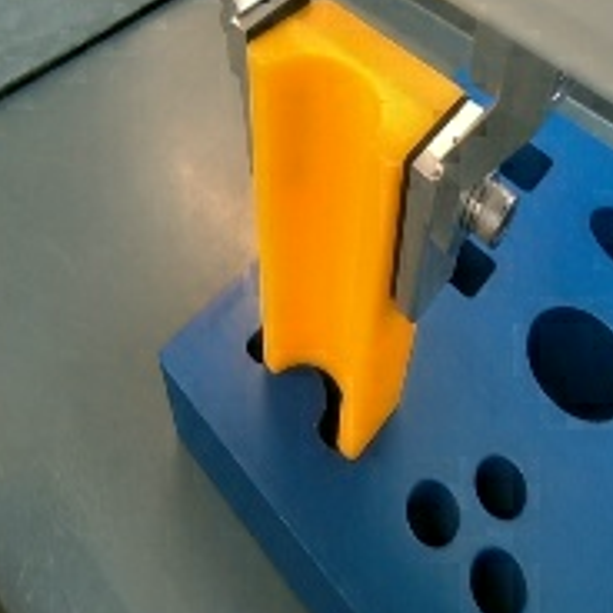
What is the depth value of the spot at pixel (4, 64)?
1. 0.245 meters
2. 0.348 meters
2

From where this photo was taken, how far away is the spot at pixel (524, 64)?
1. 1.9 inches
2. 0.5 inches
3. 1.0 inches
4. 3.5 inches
4

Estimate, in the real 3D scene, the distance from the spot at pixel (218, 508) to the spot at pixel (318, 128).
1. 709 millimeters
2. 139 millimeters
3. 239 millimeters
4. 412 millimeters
2

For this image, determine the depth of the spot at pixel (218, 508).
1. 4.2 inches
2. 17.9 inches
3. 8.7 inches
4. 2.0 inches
3

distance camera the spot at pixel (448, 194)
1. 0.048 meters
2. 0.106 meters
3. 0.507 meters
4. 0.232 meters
2

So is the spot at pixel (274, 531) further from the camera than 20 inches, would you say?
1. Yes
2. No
2

